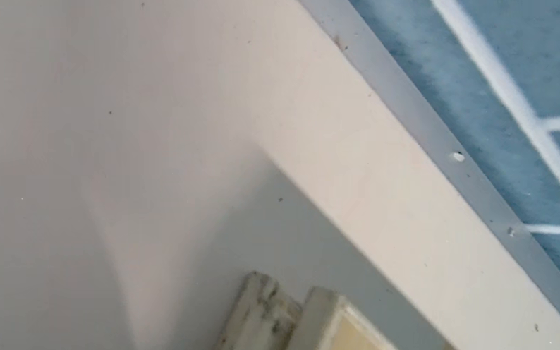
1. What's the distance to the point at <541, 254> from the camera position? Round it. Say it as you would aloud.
twenty-six centimetres
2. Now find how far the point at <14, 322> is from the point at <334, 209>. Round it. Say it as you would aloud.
ten centimetres
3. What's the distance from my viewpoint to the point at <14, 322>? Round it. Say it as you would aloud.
nine centimetres
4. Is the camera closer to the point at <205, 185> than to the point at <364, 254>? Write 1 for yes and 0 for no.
1
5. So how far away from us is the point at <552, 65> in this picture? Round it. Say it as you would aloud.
eighteen centimetres
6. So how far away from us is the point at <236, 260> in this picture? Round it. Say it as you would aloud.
thirteen centimetres
